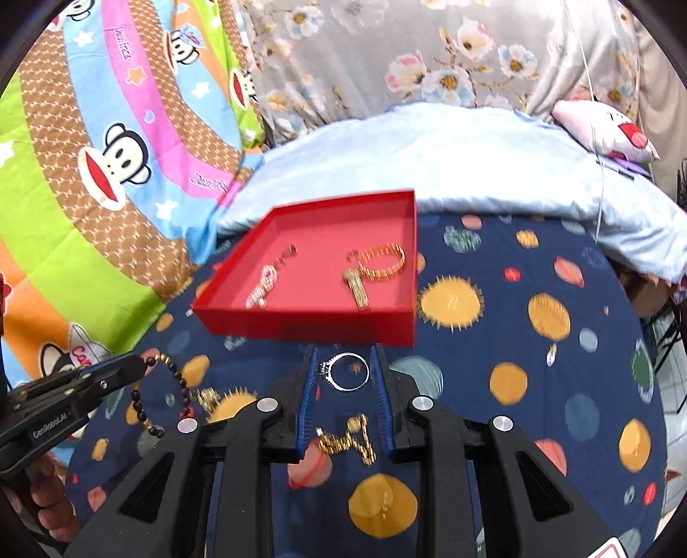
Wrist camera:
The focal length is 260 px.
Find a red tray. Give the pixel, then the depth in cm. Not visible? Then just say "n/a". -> 309,328, 23.8 cm
